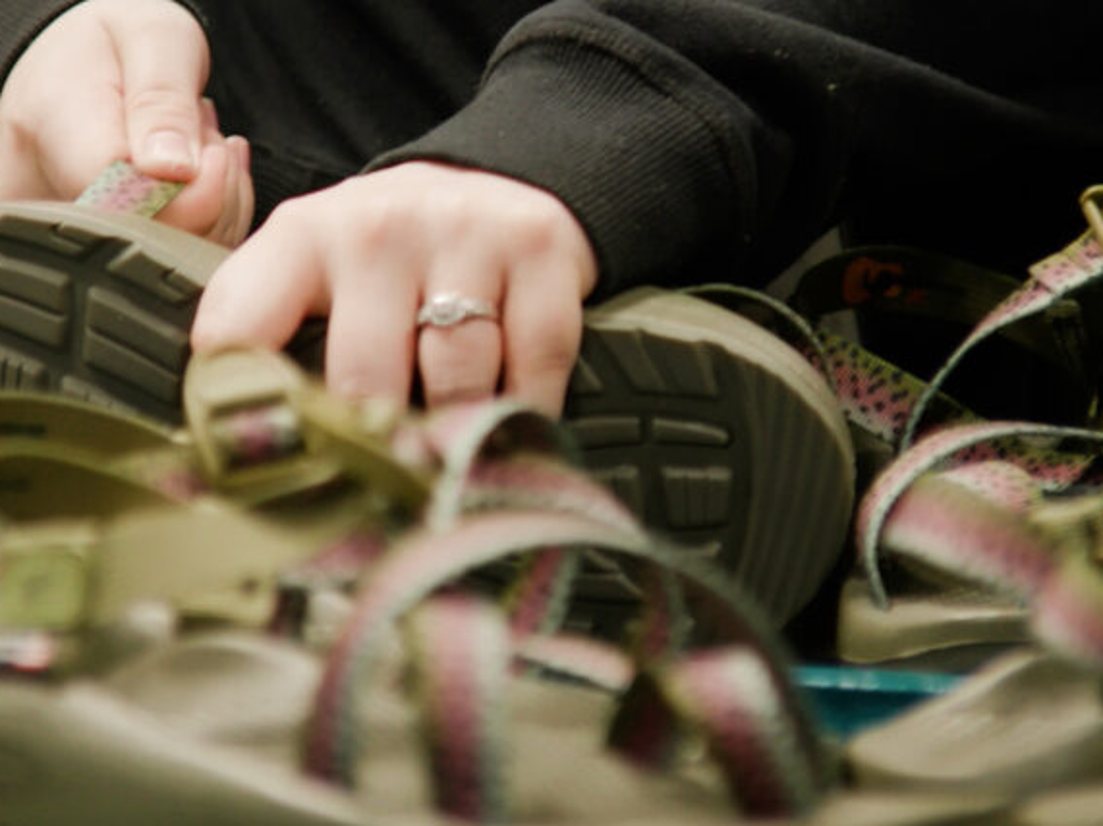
How far off is the strap buckle located at [254, 425] from whoever took this picture? (in m)
0.636
Do you know how wide the strap buckle located at [254, 425] is? (in m)
0.033
what is distance of the treaded rubber outsole located at [140, 303] to the camera
(in m)
0.773
If I'm looking through this camera, how far away is the sandal located at [458, 703]? (in m)
0.525
Exceeds 0.064 metres in width: the ribbed cuff located at [607, 157]? True or false?
true
Along the viewing direction, how far away is the pink and green webbing strap located at [491, 651]? (in m)
0.528
